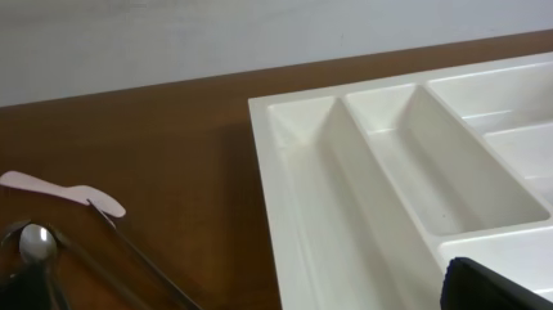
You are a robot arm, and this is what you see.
Give the straight-line distance between the spoon seen at <36, 242> and the tool tip. Give it in centimetres. Just the number.
Answer:
30.7
